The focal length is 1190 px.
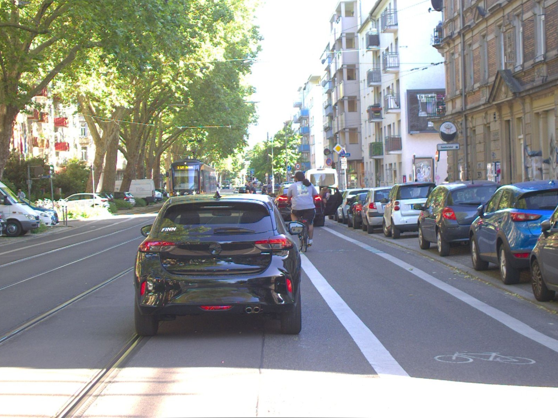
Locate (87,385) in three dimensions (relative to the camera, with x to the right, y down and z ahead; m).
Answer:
(-1.50, 1.37, 9.35)

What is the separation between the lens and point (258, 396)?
28.7 ft

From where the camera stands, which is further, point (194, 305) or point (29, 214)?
point (29, 214)

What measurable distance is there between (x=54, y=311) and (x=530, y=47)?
107 ft

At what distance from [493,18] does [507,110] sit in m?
4.50

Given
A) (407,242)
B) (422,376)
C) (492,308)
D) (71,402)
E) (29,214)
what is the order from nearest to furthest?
(71,402) < (422,376) < (492,308) < (407,242) < (29,214)

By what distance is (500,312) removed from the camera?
49.6 feet

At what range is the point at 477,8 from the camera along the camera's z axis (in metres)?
54.1

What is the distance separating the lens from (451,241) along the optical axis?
24656mm

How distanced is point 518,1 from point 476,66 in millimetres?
9414

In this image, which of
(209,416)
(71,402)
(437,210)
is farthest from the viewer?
(437,210)

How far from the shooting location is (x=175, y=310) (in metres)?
11.4

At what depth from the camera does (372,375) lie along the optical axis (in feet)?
32.5

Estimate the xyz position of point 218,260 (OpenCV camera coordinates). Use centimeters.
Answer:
(-57, 49, 1137)

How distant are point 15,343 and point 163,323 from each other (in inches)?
63.0

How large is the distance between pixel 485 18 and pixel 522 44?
5930 millimetres

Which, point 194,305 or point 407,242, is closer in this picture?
point 194,305

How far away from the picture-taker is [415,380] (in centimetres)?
966

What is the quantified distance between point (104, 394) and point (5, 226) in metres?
35.5

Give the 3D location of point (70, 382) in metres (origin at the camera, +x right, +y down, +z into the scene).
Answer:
(-1.65, 1.37, 9.45)

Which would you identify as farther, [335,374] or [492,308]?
[492,308]

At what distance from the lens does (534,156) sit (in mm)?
45497

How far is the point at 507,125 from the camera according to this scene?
159ft
